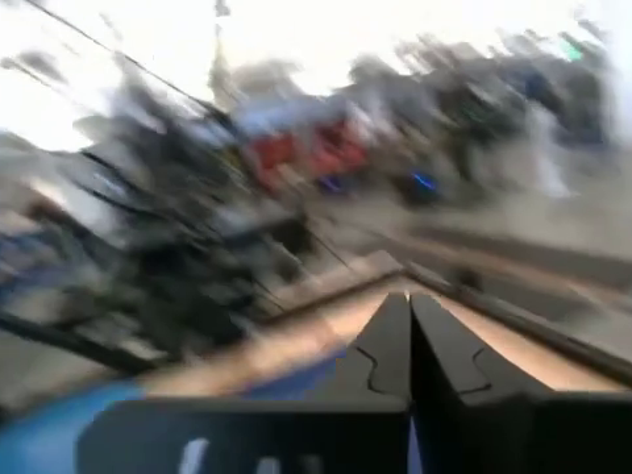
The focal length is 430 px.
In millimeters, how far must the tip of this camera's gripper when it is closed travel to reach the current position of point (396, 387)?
48

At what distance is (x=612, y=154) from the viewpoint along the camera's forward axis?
453.2 centimetres

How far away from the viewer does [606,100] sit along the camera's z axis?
4.438 meters

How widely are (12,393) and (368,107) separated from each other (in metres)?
4.667

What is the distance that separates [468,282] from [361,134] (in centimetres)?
450.5

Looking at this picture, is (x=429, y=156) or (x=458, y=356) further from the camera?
(x=429, y=156)

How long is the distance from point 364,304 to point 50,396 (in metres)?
0.563

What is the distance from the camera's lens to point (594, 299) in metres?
2.259

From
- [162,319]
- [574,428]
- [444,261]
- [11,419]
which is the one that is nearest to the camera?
[574,428]

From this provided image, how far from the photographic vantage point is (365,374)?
0.210ft

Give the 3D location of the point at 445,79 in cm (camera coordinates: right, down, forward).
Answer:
(148.6, -179.4, 473.9)

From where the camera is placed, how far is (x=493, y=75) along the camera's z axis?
4.642 m

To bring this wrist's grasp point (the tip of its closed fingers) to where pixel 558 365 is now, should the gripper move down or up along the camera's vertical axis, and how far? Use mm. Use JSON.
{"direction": "down", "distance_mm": 125}

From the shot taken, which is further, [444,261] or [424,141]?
[424,141]

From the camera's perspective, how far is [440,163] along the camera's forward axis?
4.987 meters

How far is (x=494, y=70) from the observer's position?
4629 millimetres

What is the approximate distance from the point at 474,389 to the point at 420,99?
5176 millimetres

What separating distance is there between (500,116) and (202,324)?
16.542ft

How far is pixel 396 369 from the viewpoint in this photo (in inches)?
2.56

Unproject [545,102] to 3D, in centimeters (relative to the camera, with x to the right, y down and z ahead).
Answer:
(261.4, -153.7, 459.0)

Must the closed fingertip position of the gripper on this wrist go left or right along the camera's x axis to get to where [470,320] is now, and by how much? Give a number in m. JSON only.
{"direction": "right", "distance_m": 0.208}

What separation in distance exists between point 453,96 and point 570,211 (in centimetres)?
186.7

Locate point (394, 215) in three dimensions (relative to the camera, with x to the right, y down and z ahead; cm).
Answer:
(97.7, -26.6, 519.2)

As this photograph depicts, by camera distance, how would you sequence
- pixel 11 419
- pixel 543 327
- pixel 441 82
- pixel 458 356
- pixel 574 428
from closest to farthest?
1. pixel 574 428
2. pixel 458 356
3. pixel 543 327
4. pixel 11 419
5. pixel 441 82

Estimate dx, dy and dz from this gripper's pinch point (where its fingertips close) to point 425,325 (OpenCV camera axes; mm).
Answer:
(-1, -2, -25)

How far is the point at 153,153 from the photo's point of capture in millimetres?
669

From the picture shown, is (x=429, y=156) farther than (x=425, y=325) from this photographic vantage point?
Yes
